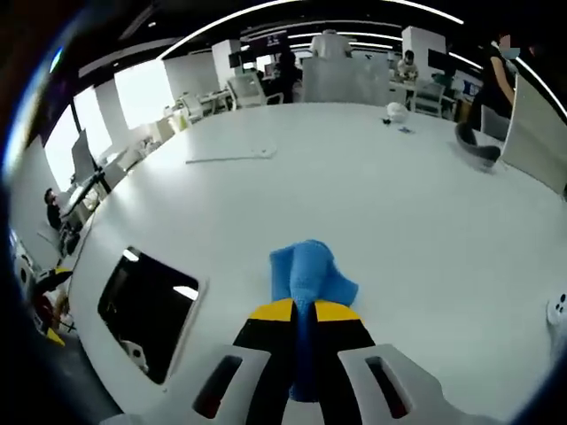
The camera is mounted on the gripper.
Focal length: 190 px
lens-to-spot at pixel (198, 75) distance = 4030 mm
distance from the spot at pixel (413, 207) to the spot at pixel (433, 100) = 2845 mm
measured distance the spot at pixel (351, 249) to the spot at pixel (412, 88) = 2814 mm
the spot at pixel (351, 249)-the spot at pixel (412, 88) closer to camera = the spot at pixel (351, 249)
